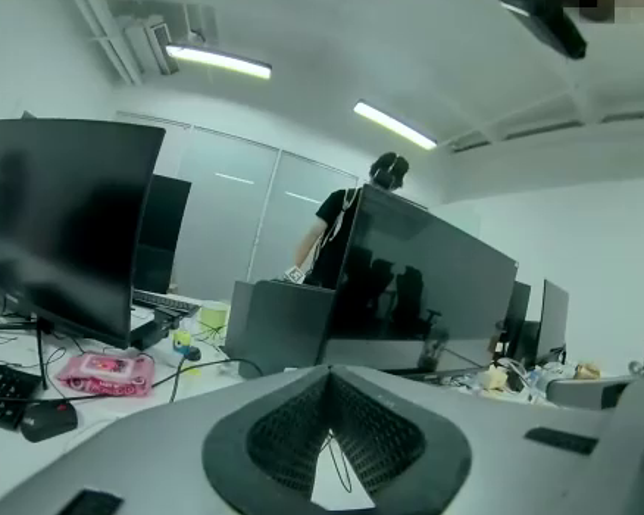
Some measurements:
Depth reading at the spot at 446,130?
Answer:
3.09 meters
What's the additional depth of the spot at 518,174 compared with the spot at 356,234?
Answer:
2.10 meters
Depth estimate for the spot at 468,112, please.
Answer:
2.53 meters
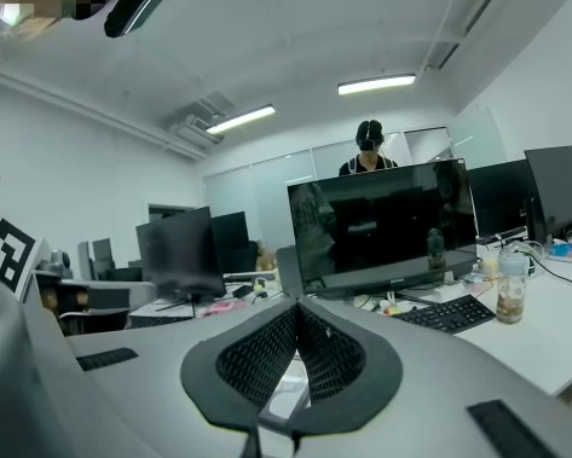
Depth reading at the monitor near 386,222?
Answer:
0.51 meters
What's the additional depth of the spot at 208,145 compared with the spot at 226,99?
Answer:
0.67 meters
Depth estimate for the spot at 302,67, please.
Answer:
2.38 meters
